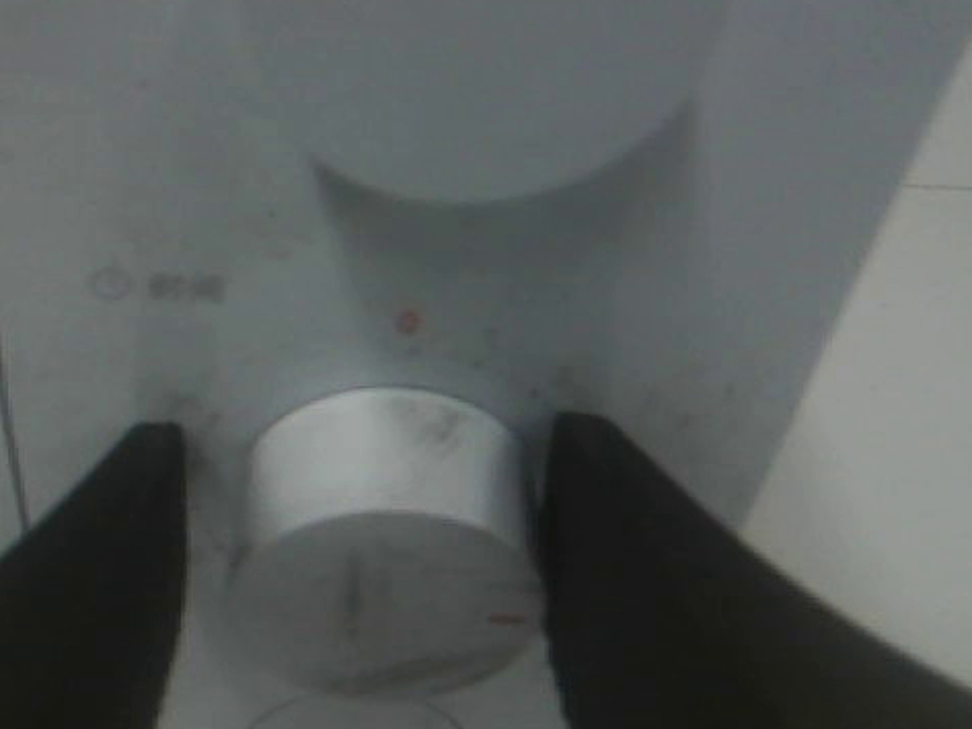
What lateral offset do the fingertips have to make up to be aligned with the microwave seen at (72, 183)?
=> Around 2.9 centimeters to the left.
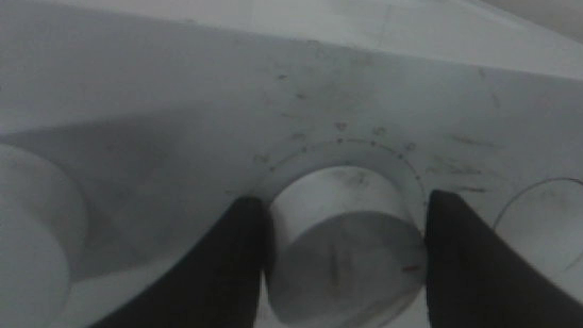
What lateral offset do the fingertips have to make up to be aligned with the round control?
=> Around 5.6 centimeters to the left.
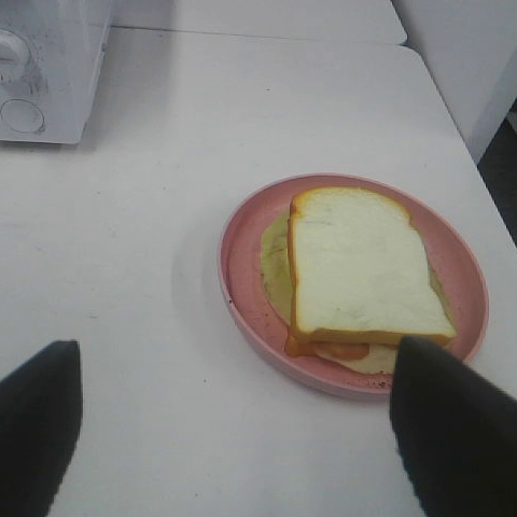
What lateral offset do the fingertips have to make up to be aligned with the pink plate seen at (245, 260)?
=> Around 1.2 centimeters to the right.
